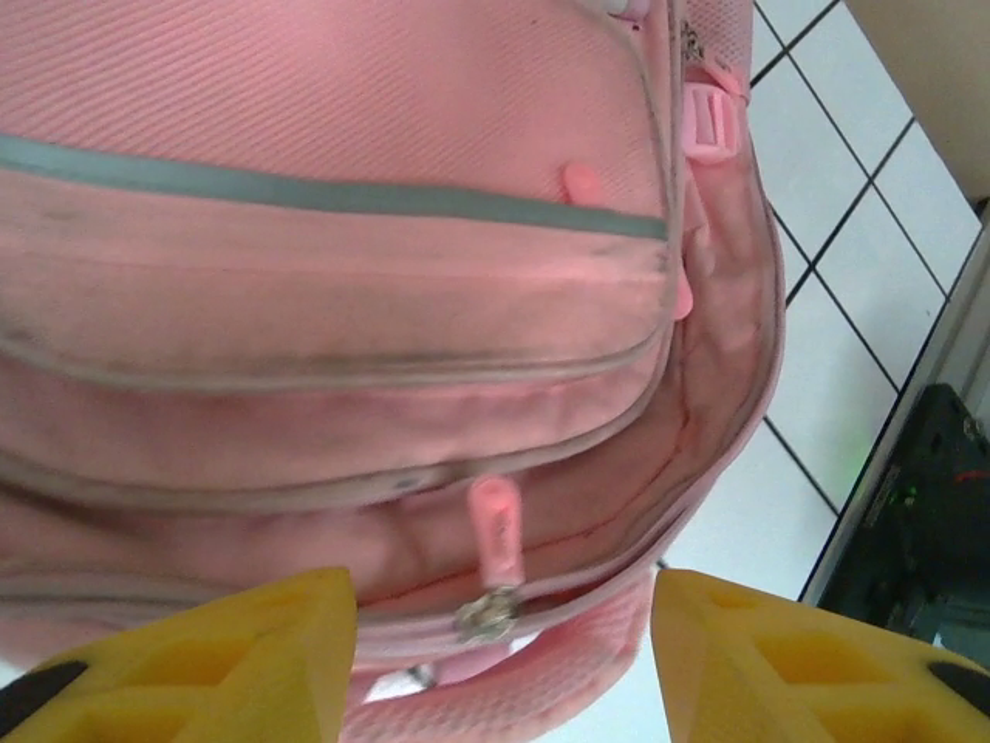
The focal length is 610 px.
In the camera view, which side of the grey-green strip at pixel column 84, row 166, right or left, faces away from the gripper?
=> Left.
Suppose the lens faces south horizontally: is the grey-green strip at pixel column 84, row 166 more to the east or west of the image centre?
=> East.
